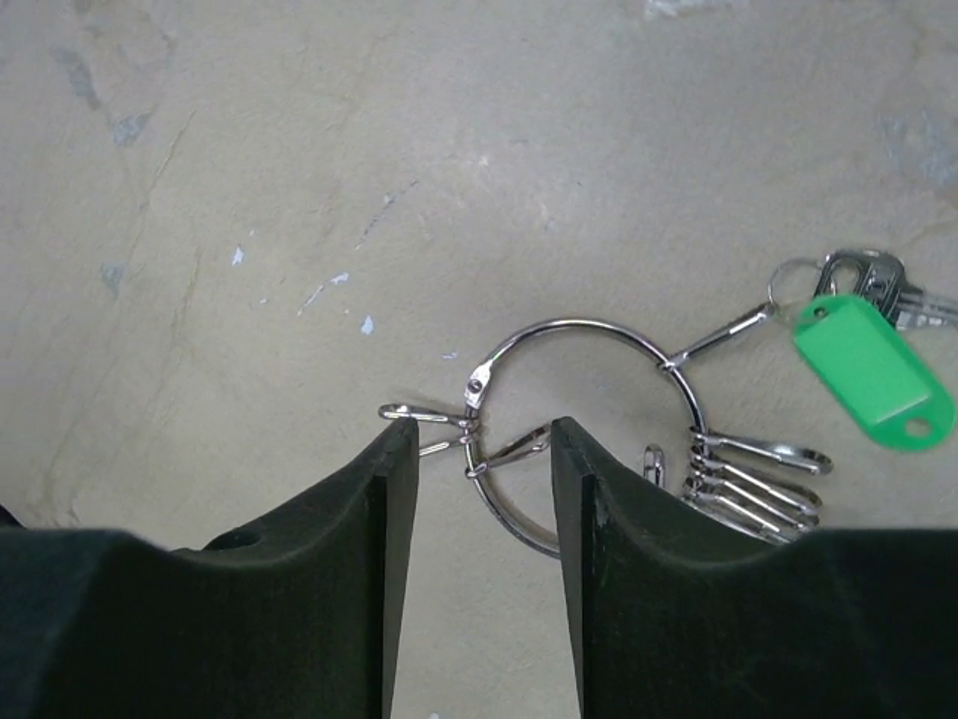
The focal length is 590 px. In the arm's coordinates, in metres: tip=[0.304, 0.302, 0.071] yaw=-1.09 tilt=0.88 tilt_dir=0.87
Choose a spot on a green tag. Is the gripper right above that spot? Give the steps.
Green tag: at (856, 352)
Where the gripper would land: (555, 399)
Gap right in the picture: about 0.088 m
Gap up in the picture: about 0.019 m
Picture right, in the arm's axes = (cos(yaw), sin(yaw)) = (cos(-1.09), sin(-1.09)) = (0.462, -0.887)
Picture up, in the arm's axes = (-sin(yaw), cos(yaw)) = (0.887, 0.462)
Move = gap right * picture right + gap up * picture up = 0.088 * (0.462, -0.887) + 0.019 * (0.887, 0.462) = (0.058, -0.069) m
Target = tip + move = (0.304, 0.302) + (0.058, -0.069) = (0.362, 0.233) m
Length of the move = sqrt(0.058^2 + (-0.069)^2) = 0.090 m
Lined up (within 0.02 m)? 0.090 >= 0.02, so no
